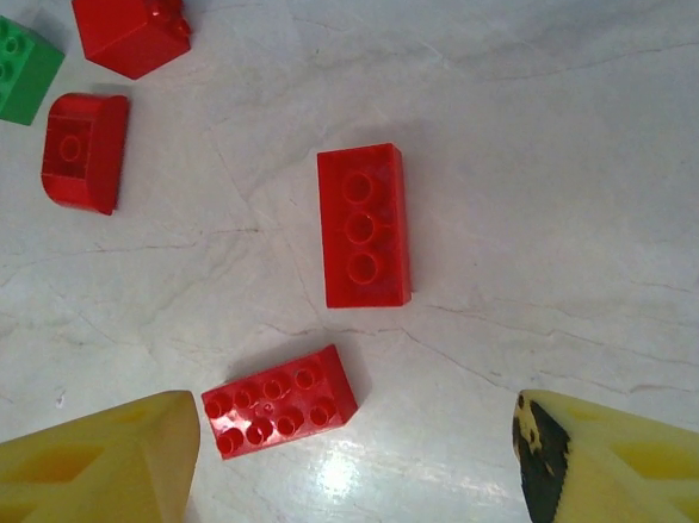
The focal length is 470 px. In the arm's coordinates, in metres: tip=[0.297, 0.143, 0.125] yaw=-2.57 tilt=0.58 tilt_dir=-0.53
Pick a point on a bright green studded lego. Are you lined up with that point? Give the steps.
Bright green studded lego: at (17, 63)
Going straight down, the gripper lands at: (430, 333)
Error right in the image ≈ -0.216 m
Error up in the image ≈ 0.141 m
Image right, in the arm's axes = (cos(yaw), sin(yaw)) = (cos(-2.57), sin(-2.57)) = (-0.841, -0.541)
Image up, in the arm's axes = (-sin(yaw), cos(yaw)) = (0.541, -0.841)
Move = error right × image right + error up × image up = -0.216 × (-0.841, -0.541) + 0.141 × (0.541, -0.841) = (0.258, -0.002) m
Goal = tip + move = (0.297, 0.143) + (0.258, -0.002) = (0.555, 0.141) m
Distance to move = √(0.258² + (-0.002)²) = 0.258 m
Lined up (within 0.02 m)? 0.258 ≥ 0.02, so no
